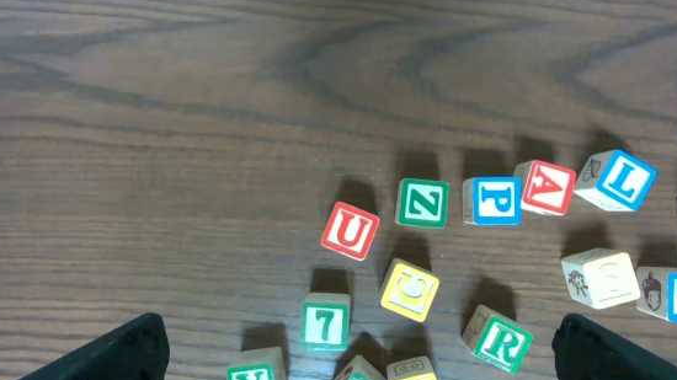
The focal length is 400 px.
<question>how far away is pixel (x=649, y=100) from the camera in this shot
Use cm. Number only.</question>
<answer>27.6</answer>
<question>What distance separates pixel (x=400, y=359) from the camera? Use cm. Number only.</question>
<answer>27.8</answer>
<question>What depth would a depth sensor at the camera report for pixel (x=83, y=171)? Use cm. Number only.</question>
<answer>30.2</answer>
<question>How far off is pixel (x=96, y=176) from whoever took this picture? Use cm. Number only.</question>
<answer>30.1</answer>
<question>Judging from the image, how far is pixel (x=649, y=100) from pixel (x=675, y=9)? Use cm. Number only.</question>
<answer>7.0</answer>
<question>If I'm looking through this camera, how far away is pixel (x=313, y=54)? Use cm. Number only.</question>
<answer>29.5</answer>
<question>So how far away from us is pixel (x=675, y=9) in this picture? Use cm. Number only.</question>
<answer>27.8</answer>
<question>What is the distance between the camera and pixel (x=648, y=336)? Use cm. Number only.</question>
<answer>26.7</answer>
